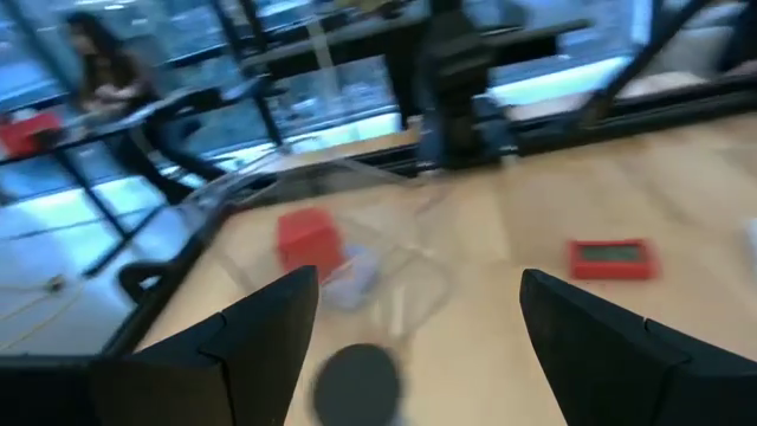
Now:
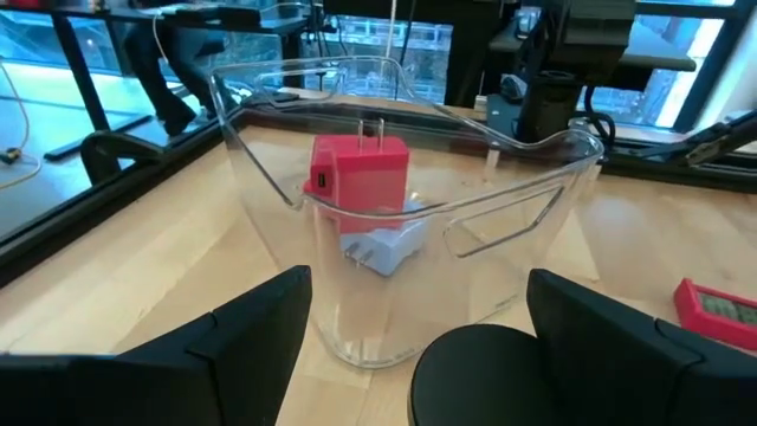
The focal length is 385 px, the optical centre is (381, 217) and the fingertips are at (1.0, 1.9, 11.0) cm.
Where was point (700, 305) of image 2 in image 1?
[581, 258]
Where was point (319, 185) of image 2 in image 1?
[285, 260]
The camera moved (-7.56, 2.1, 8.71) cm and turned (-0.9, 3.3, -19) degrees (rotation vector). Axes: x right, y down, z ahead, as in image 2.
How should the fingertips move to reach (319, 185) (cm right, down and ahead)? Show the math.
In image 1: (285, 260)
Lens distortion: small
Without the rotation = (285, 260) rotated by (0.9, -3.3, 19) degrees = (254, 217)
Parallax in x = 254 - 319 = -65 px
Pixels from centre = 254 - 381 = -127 px
Depth = (focal length × move right - pixels from centre × move ahead) / parallax = (385 × (-7.56) - (-127) × 8.71) / (-65) = (-2910.6 - (-1106.17)) / (-65) = -1804.43 / (-65) = 27.8 cm
Right of the camera = (x - centre x) × depth / focal length = (319 - 381) × 27.8 / 385 = -4.5 cm
Down from the camera = (y - centre y) × depth / focal length = (185 - 217) × 27.8 / 385 = -2.3 cm
From the fingertips = (right, down, depth) - fingertips = (-4.5, -2.3, 27.8) - (1.0, 1.9, 11.0) = (-5.5, -4.2, 16.8) cm
Between the fingers? no
